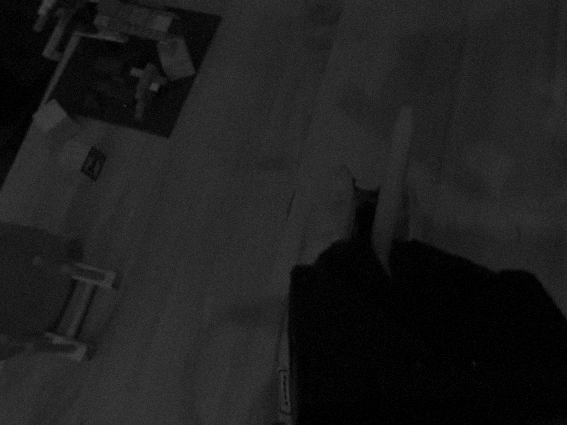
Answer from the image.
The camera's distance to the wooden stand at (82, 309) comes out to 40.6 cm.
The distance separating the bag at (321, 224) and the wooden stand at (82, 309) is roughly 24.7 cm.
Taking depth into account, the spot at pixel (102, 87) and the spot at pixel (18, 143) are 125.9 cm apart.
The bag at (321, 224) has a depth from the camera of 33.0 cm.
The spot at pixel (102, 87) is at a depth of 47.7 cm.
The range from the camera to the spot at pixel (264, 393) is 37.2 cm.
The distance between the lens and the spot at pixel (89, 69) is 49.9 cm.
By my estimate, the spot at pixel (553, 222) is 38.7 cm from the camera.
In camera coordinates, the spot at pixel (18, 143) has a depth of 150.2 cm.
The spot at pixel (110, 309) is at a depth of 41.2 cm.
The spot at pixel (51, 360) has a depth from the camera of 40.3 cm.
